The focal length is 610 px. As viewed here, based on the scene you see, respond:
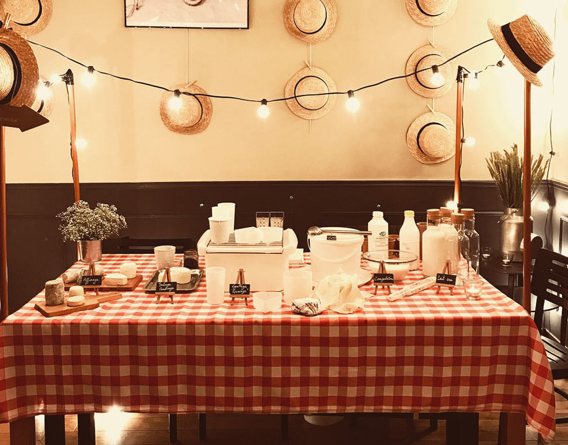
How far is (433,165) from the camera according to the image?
4.14 meters

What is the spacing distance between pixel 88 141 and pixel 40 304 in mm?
2293

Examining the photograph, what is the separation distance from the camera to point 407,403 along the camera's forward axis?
6.36 ft

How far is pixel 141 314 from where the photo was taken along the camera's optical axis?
6.48 ft

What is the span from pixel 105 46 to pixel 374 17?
1.78 meters

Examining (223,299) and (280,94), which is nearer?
(223,299)

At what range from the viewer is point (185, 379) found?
6.32 ft

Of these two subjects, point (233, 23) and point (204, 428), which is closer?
point (204, 428)

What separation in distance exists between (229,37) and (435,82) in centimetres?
140

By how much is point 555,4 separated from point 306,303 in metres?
3.12

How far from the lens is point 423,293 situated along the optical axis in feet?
7.25

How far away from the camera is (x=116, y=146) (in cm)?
414

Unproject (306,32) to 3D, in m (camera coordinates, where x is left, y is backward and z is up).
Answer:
(-0.14, -3.98, 1.23)

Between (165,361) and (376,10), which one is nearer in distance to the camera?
(165,361)

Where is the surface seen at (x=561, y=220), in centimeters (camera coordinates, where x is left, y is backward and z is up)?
(-171, -377, 1)

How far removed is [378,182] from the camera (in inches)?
163

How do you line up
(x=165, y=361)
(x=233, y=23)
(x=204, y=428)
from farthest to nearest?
(x=233, y=23), (x=204, y=428), (x=165, y=361)

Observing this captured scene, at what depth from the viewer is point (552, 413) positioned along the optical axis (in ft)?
6.06

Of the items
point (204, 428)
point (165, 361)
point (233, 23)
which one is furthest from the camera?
point (233, 23)

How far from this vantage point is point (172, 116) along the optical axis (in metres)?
4.05

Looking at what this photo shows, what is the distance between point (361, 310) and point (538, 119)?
8.90ft

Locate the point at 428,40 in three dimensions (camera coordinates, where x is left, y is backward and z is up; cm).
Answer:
(-95, -404, 120)

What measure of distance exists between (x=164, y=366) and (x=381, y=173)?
103 inches
